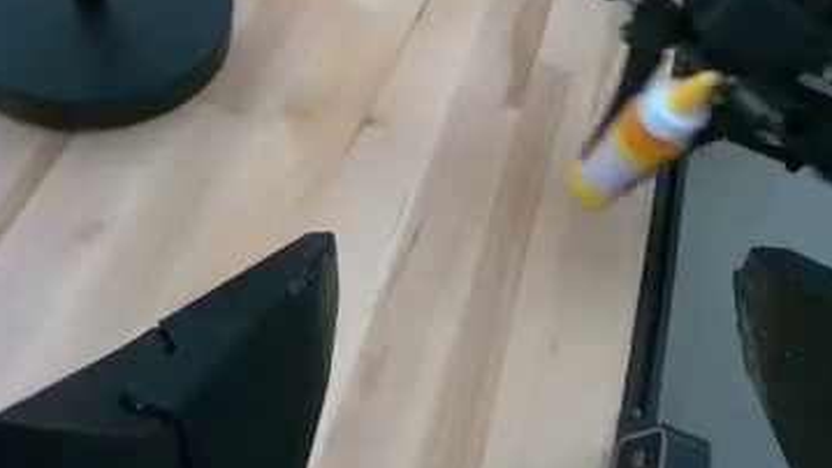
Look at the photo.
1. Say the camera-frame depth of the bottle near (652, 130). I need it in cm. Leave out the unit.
35.7
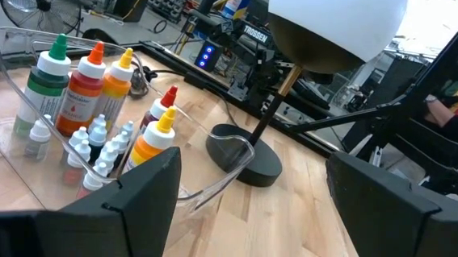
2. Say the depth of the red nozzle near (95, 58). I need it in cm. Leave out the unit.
32.0
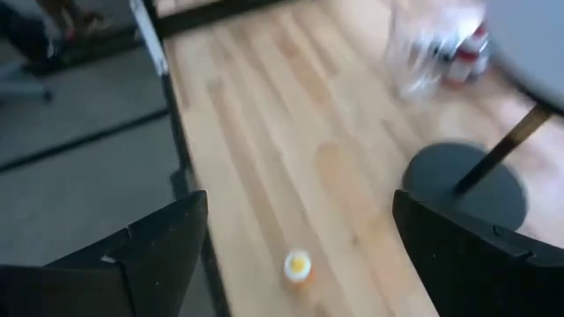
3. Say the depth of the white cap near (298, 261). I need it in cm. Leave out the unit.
28.8
